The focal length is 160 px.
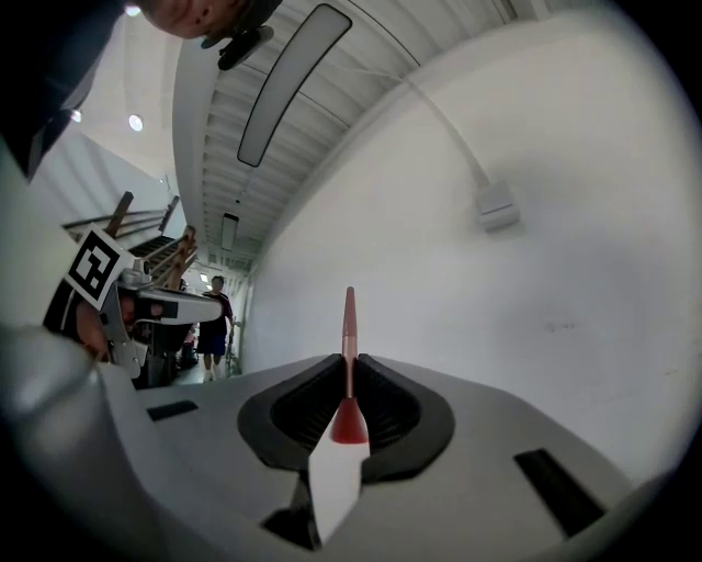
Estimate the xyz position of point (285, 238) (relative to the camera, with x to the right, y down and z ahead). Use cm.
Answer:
(-64.4, -37.8, 158.2)

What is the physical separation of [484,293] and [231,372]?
4.228 m

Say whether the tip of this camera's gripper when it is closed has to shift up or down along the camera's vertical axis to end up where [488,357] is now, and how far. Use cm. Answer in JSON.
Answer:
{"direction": "down", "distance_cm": 10.5}

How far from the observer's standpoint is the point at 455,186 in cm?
37.3

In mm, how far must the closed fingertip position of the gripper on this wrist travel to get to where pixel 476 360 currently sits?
329

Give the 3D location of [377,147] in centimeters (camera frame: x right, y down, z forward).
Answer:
(13.6, -63.4, 69.3)

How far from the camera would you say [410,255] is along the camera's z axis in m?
0.451

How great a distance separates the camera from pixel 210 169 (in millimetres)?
1348

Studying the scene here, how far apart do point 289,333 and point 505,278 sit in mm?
1104

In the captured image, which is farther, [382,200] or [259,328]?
[259,328]

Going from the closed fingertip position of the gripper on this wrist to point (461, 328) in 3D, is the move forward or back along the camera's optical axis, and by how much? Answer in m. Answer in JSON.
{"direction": "forward", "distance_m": 0.203}

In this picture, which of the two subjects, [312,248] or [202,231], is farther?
[202,231]

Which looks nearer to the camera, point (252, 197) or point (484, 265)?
point (484, 265)

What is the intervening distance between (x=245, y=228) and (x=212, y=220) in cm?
59.8

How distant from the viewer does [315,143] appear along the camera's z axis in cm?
123.1

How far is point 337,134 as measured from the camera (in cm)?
115.8

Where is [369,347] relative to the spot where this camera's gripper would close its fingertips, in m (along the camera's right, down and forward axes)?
(0.066, 0.169, 0.388)

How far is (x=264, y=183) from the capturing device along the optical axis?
166.2 cm

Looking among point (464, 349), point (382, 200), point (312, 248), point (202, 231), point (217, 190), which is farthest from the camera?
point (202, 231)

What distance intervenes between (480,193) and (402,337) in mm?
394

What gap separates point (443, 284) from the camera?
0.362 metres

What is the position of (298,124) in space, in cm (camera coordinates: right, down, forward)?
(-42.0, -124.7, 104.9)

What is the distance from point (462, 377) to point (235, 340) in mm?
4552

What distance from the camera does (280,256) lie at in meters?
1.595

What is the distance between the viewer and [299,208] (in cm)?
145.1

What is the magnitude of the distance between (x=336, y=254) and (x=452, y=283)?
528mm

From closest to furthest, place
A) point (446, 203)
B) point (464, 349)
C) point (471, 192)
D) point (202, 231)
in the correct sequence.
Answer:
point (464, 349) → point (471, 192) → point (446, 203) → point (202, 231)
